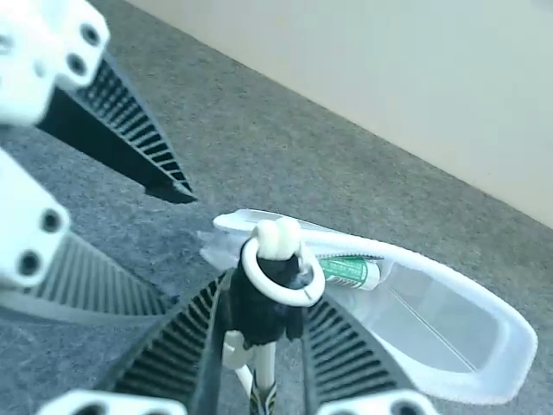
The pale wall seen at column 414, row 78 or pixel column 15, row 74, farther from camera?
pale wall seen at column 414, row 78
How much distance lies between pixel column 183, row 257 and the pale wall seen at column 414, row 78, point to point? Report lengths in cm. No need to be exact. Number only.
35
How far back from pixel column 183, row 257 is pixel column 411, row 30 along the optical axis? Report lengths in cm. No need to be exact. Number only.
14
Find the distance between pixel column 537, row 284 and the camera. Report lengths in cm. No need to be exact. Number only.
41
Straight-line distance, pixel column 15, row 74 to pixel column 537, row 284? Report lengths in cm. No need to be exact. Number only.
47
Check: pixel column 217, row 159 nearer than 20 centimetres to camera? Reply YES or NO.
NO
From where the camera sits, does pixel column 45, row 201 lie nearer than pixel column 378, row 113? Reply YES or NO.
YES
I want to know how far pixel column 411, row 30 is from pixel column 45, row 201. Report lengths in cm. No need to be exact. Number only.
44
